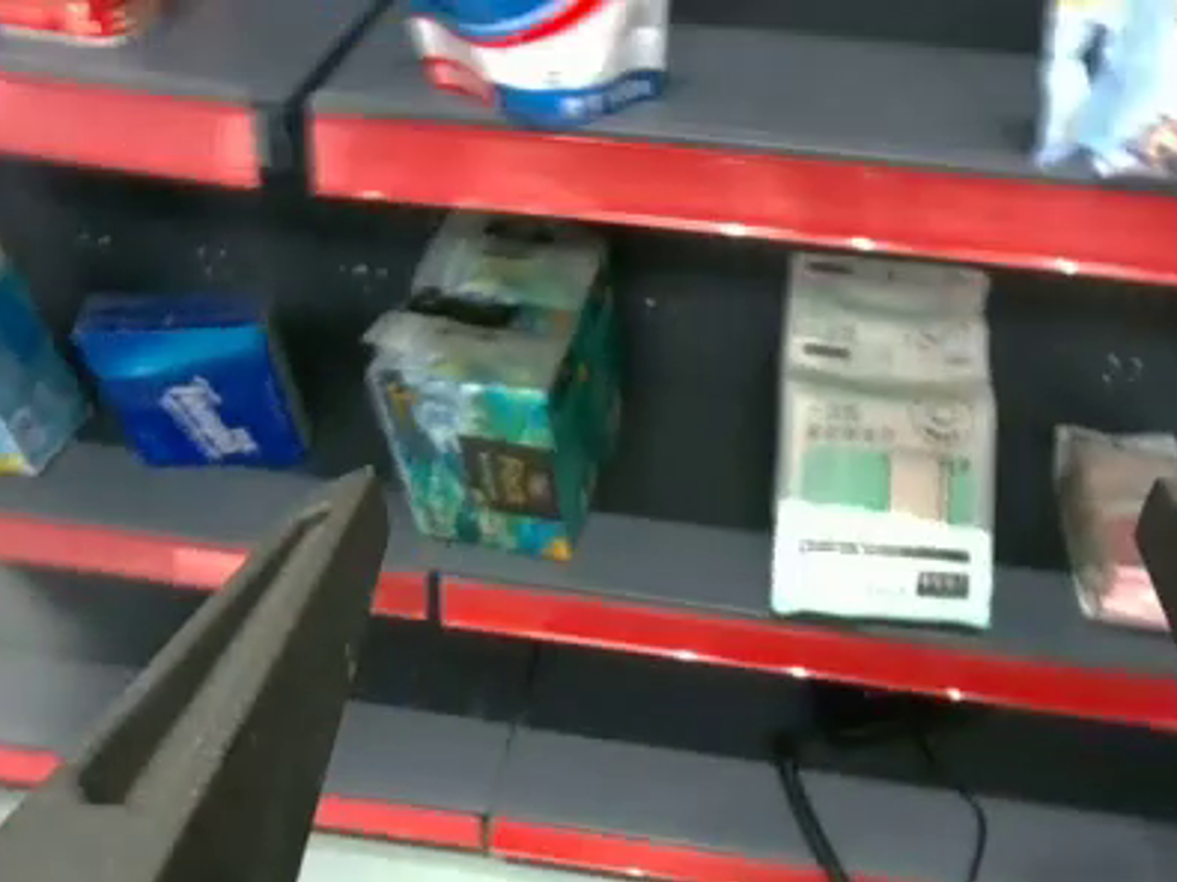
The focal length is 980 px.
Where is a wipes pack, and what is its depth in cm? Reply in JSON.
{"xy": [555, 58], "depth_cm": 48.2}
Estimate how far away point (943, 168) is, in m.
0.476
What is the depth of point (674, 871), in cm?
108.8
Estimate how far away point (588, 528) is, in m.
0.868
